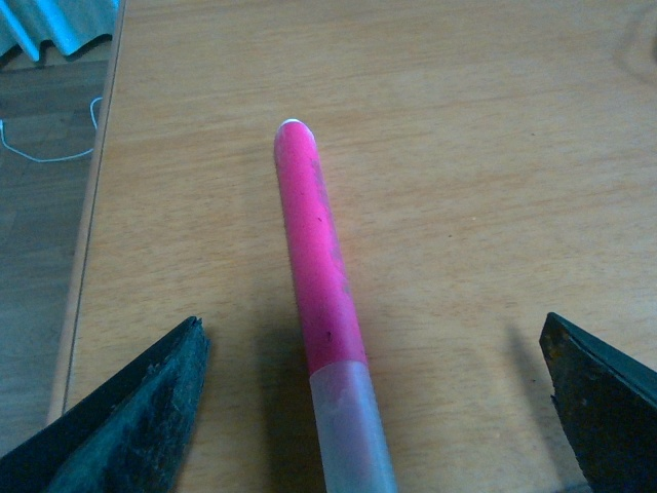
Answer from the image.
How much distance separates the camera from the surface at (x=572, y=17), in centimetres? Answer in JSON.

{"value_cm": 24.2}

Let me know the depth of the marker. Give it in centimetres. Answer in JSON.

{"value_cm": 11.8}

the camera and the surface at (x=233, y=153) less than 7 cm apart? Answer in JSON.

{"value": false}

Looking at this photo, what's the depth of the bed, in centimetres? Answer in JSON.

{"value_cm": null}

